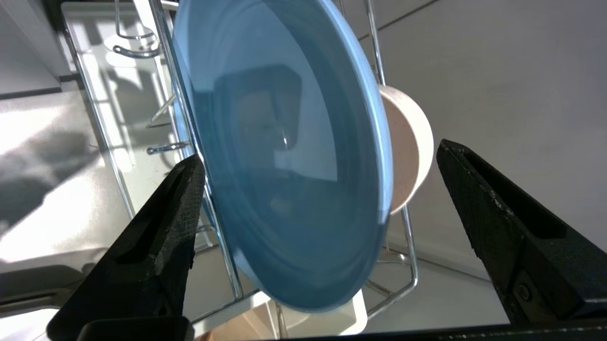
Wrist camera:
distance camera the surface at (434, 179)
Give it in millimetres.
355 millimetres

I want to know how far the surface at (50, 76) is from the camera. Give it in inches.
18.9 inches

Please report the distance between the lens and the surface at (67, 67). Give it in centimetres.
49.3 centimetres

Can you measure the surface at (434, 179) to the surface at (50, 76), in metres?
0.586 metres

